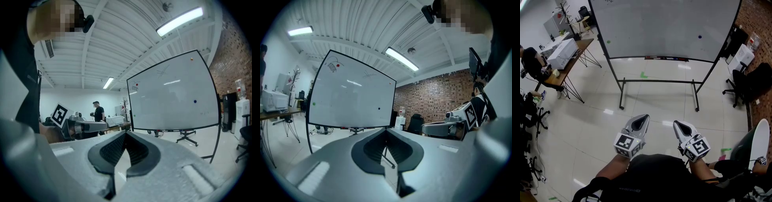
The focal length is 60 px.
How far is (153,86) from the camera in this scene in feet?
2.446

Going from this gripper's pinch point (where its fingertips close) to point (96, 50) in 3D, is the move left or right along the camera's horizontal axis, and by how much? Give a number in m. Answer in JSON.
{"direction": "left", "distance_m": 0.884}

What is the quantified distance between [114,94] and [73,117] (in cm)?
417.4

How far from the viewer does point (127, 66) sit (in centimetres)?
231.8

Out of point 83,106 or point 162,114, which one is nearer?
point 162,114

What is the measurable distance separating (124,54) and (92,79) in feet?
6.633

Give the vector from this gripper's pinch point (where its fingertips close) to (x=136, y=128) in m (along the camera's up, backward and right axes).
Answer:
(-0.383, -0.810, 0.174)

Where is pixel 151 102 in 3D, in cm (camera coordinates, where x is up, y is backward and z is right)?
(-1.0, -76.3, 33.8)

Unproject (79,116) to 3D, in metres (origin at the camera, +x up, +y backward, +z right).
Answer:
(-0.062, -0.208, -0.194)

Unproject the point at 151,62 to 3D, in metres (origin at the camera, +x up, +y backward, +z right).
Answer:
(1.633, -2.151, 1.046)

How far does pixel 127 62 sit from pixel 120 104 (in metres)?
2.855

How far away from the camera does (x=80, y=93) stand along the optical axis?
9.821 feet

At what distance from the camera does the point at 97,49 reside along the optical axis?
4.289 feet

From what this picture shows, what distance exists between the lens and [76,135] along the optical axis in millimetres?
167

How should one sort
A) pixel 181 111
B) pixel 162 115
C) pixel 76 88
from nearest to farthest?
pixel 181 111 < pixel 162 115 < pixel 76 88

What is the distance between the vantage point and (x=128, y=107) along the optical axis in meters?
4.104

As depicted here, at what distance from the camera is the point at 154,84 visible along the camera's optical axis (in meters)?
0.740

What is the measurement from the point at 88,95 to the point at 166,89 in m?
3.805

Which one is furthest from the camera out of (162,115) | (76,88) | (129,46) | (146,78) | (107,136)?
(76,88)

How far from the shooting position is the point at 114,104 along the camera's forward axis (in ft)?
13.352

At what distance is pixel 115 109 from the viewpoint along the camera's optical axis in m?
3.956

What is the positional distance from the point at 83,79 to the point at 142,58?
2.613m

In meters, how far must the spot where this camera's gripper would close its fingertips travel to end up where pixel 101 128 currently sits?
0.116

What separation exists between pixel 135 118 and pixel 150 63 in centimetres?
243.9

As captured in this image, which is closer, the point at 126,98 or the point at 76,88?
the point at 76,88

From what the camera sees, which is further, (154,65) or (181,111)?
(154,65)

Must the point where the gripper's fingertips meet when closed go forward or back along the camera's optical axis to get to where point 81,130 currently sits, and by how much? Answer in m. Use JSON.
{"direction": "forward", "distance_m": 0.058}
